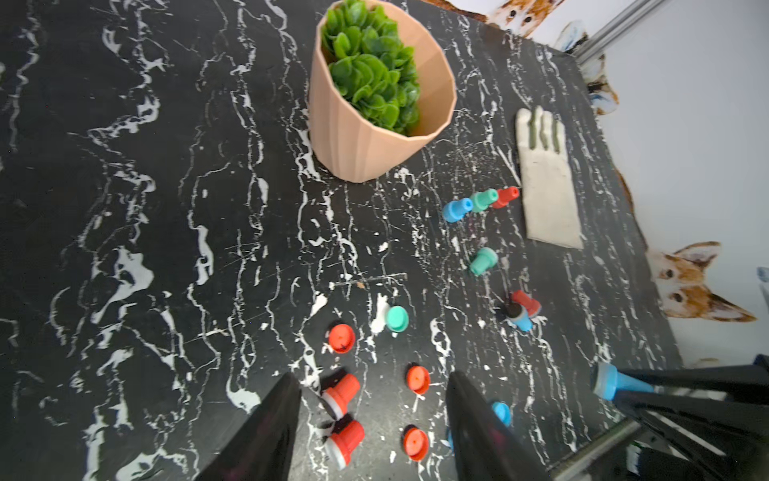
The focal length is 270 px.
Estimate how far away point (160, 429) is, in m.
0.209
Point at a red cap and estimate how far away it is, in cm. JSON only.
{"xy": [415, 439], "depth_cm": 28.2}
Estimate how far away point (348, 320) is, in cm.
28.6
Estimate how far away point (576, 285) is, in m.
0.451
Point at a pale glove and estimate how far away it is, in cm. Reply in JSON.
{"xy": [551, 214], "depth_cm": 45.8}
